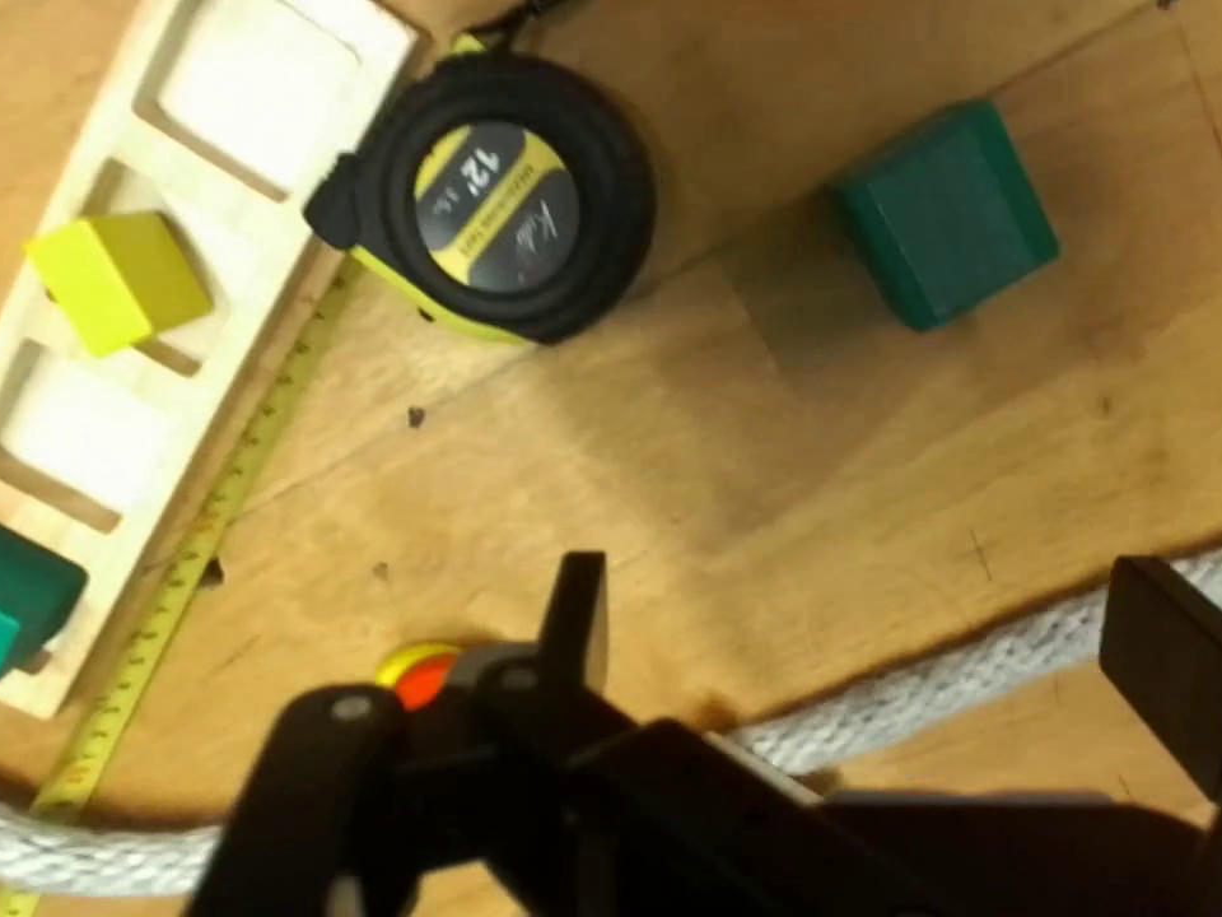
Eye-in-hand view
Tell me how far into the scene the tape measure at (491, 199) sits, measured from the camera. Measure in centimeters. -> 21.2 cm
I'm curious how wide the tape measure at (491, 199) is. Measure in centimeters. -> 6.5 cm
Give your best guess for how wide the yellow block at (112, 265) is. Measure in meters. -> 0.030 m
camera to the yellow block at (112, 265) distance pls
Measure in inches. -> 8.4 in
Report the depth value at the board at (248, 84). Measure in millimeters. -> 228 mm
